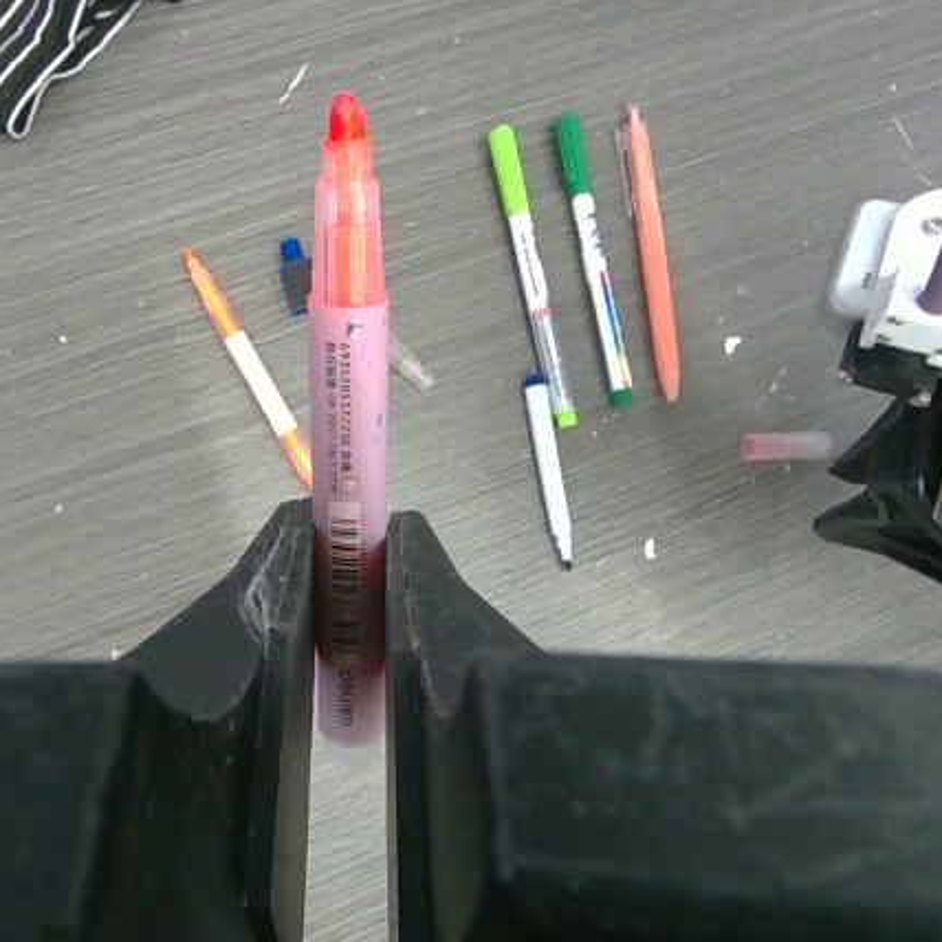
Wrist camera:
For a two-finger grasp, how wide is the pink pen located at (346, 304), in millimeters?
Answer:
10
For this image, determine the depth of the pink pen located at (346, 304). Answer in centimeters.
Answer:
11.0
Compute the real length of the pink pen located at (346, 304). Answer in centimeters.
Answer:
9.4
